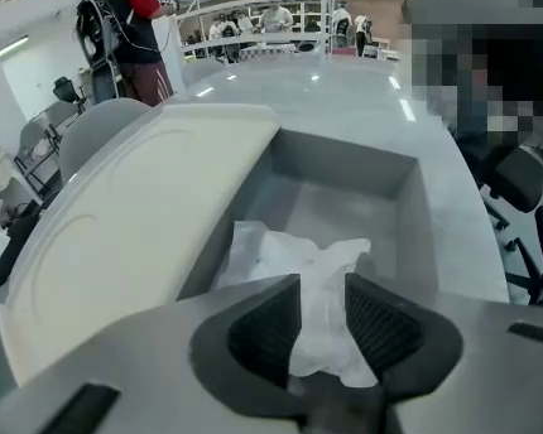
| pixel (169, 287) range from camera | 86 mm |
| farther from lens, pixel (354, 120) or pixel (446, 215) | pixel (354, 120) |
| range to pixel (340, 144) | 141 mm |
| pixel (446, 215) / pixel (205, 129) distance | 244 mm |
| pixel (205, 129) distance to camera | 154 mm |
